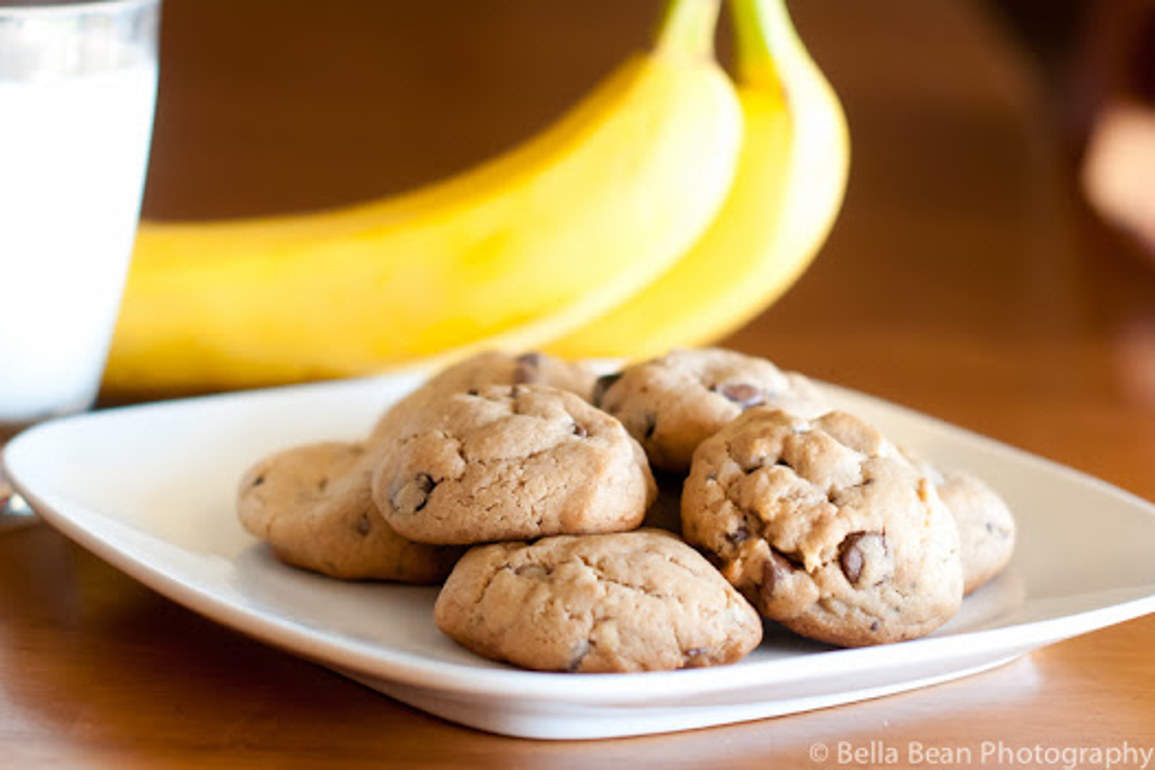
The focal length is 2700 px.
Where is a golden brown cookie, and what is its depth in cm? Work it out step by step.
Location: (596, 604)
Opposite edges: (438, 599), (758, 617)
Apparent size = √((758 − 438)² + (617 − 599)²) = 321 px
Actual size ≈ 5.5 cm
Distance from the camera = focal length × actual size ÷ apparent size = 2700 × 5.5 ÷ 321 = 46.3 cm
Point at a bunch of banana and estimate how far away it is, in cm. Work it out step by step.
Location: (547, 207)
Opposite edges: (119, 391), (811, 62)
Apparent size = √((811 − 119)² + (391 − 62)²) = 766 px
Actual size ≈ 18.2 cm
Distance from the camera = focal length × actual size ÷ apparent size = 2700 × 18.2 ÷ 766 = 64.2 cm
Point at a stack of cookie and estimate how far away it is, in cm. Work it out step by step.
Location: (633, 514)
Opposite edges: (244, 488), (1008, 534)
Apparent size = √((1008 − 244)² + (534 − 488)²) = 765 px
Actual size ≈ 13.6 cm
Distance from the camera = focal length × actual size ÷ apparent size = 2700 × 13.6 ÷ 765 = 48.0 cm
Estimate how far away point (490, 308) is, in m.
0.637
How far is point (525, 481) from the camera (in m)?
0.478
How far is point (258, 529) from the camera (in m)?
0.516
